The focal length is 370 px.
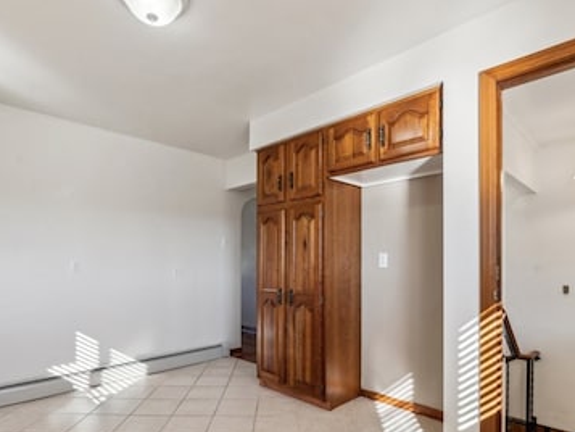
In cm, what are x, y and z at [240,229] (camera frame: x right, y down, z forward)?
(-66, 23, 501)

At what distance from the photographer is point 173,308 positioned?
4.10m

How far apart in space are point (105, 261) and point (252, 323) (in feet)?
8.16

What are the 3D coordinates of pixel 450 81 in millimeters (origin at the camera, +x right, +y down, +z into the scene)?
(946, -762, 2345)

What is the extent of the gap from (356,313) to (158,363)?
2205 millimetres

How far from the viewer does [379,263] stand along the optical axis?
10.8 ft

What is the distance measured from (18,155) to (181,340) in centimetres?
248

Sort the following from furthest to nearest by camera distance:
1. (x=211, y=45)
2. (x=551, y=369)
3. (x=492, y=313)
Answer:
(x=551, y=369) > (x=211, y=45) > (x=492, y=313)

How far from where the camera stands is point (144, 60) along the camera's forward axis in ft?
8.41

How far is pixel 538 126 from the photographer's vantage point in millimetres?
3712

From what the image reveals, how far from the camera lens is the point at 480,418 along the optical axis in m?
1.94

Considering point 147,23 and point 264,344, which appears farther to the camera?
point 264,344

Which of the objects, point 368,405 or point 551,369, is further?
point 551,369

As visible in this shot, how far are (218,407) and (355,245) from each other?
182cm

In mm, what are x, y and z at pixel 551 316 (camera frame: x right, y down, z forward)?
(2790, 1106, 3937)

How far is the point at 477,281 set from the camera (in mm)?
2065

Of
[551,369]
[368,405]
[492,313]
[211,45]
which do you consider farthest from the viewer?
[551,369]

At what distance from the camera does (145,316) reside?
383 cm

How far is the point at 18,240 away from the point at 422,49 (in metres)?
3.49

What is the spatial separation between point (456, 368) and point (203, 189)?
3484 mm

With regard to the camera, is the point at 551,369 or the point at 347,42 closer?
the point at 347,42

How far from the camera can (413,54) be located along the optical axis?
8.31 feet

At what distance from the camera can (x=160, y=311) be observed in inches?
156
